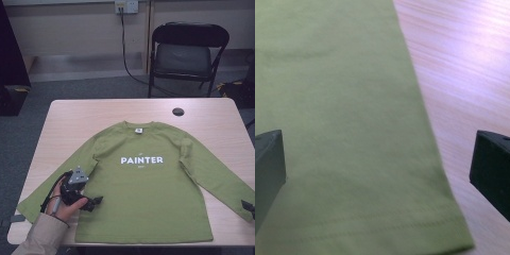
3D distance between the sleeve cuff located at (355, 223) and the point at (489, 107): 10.8 cm
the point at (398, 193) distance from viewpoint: 11.9 cm
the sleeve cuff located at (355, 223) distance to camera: 10.9 cm
